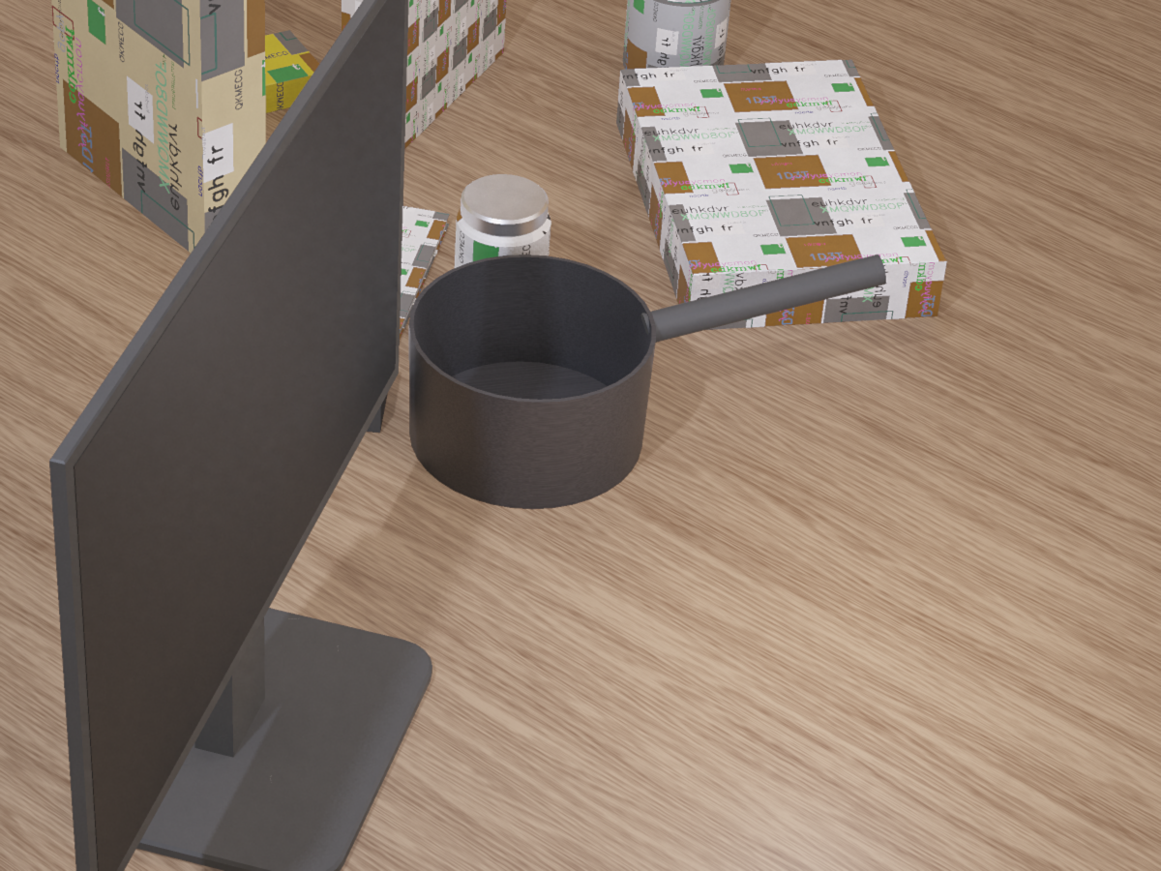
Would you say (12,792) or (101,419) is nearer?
(101,419)

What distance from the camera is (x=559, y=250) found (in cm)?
227.6

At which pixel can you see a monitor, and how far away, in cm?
(238,502), 167.2 cm

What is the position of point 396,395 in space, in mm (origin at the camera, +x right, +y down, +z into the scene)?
(-132, -29, 2122)

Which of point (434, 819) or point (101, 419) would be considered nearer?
point (101, 419)

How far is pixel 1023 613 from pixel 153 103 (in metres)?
0.745

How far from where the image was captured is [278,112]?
240.3cm

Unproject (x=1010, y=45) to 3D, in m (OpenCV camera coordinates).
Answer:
(0.370, -0.336, 2.557)

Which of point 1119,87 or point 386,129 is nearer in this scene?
point 386,129

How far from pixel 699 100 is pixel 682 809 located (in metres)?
0.734

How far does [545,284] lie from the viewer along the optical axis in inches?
83.25

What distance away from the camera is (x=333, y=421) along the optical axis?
6.018ft

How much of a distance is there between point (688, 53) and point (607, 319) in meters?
0.404

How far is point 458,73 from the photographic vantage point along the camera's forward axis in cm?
242.0

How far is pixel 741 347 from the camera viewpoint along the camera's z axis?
2.191m

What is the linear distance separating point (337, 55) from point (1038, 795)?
632 millimetres

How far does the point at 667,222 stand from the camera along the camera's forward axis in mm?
2249

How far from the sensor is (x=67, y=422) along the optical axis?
2076mm
